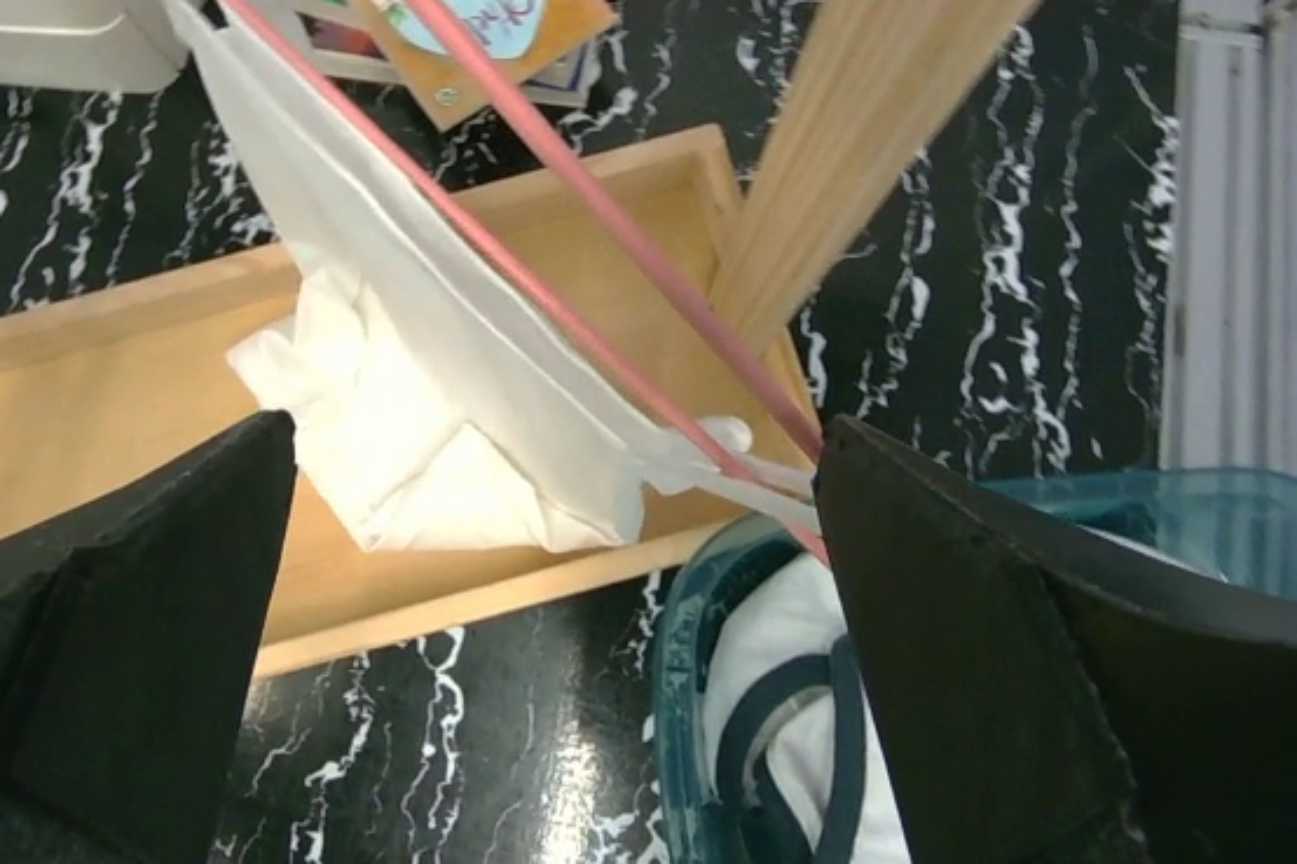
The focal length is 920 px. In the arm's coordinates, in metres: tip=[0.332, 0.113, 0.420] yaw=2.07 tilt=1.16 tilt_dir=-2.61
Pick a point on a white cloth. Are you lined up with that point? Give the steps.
White cloth: pixel (790, 619)
Where the gripper would land if lowered vertically: (594, 539)
Gap right in the image: about 0.102 m
Gap up in the image: about -0.042 m
Image right, in the arm's axes = (cos(yaw), sin(yaw)) = (cos(2.07), sin(2.07)) = (-0.479, 0.878)
Image up, in the arm's axes = (-sin(yaw), cos(yaw)) = (-0.878, -0.479)
Move = gap right * image right + gap up * image up = 0.102 * (-0.479, 0.878) + (-0.042) * (-0.878, -0.479) = (-0.012, 0.110) m
Target = tip + move = (0.332, 0.113) + (-0.012, 0.110) = (0.320, 0.223) m
Length of the move = sqrt((-0.012)^2 + 0.110^2) = 0.111 m
Lined up (within 0.02 m)? 0.111 >= 0.02, so no
